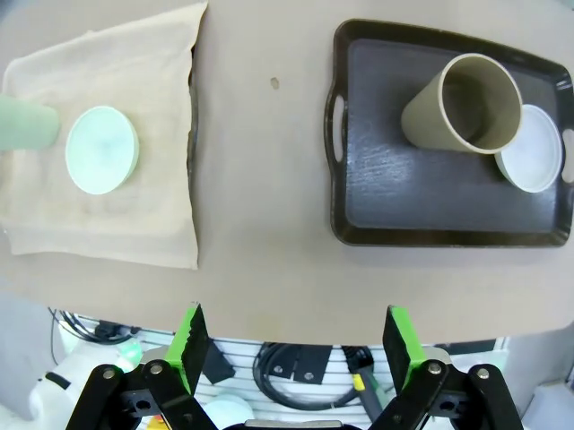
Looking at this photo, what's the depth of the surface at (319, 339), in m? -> I'd estimate 0.447m.
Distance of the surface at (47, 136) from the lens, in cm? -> Depth: 39.1cm.
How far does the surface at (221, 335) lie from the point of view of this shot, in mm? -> About 455mm from the camera.
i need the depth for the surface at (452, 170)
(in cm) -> Roughly 39.2cm from the viewpoint.
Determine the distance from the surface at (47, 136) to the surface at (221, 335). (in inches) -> Around 16.0in.
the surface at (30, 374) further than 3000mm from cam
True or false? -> false
